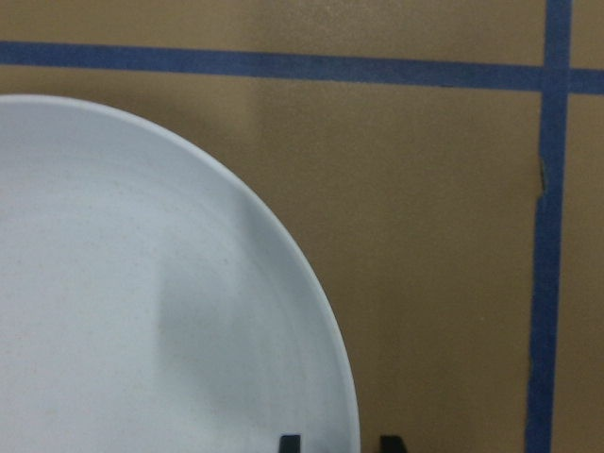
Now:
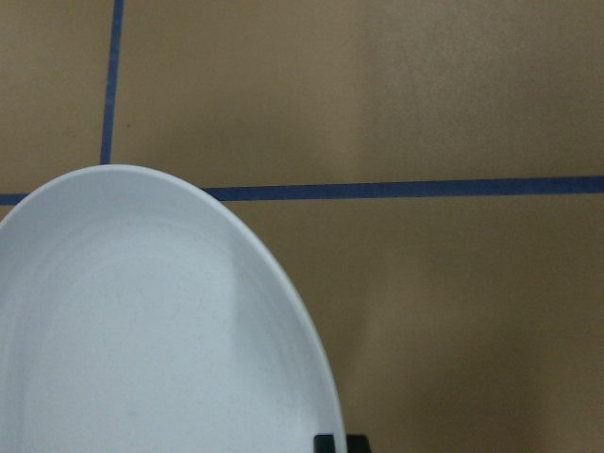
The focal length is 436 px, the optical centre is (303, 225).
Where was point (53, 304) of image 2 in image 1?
out of view
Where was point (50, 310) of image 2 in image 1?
out of view
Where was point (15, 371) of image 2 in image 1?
out of view
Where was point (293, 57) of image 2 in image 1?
out of view
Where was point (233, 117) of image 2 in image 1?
out of view
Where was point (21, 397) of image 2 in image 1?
out of view
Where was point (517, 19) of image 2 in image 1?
out of view
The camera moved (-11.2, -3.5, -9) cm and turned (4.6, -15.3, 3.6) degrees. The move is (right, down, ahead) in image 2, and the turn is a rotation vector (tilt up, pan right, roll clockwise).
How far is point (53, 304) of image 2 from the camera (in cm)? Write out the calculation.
Same point in image 1: out of view, so can't triangulate
Depth by eye ~ 20.4 cm
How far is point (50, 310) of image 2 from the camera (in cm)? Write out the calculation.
Same point in image 1: out of view, so can't triangulate
Depth by eye ~ 20.5 cm
